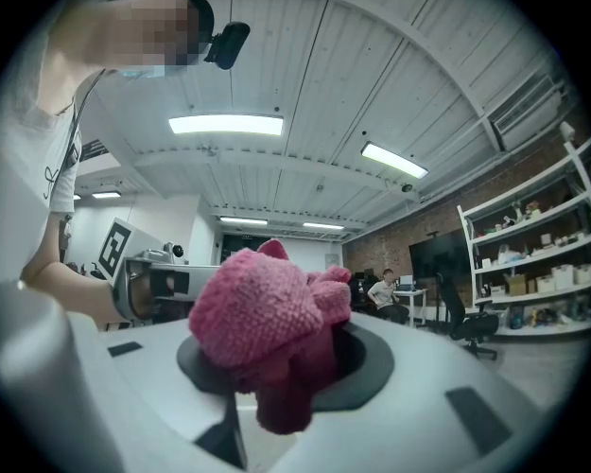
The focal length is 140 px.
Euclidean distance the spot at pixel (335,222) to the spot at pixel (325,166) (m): 2.49
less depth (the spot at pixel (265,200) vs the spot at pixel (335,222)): spot at pixel (265,200)
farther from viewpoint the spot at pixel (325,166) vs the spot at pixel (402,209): spot at pixel (402,209)
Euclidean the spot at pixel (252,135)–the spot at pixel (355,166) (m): 1.77
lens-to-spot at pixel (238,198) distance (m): 3.33
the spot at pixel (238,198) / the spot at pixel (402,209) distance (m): 4.32
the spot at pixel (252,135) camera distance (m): 1.72
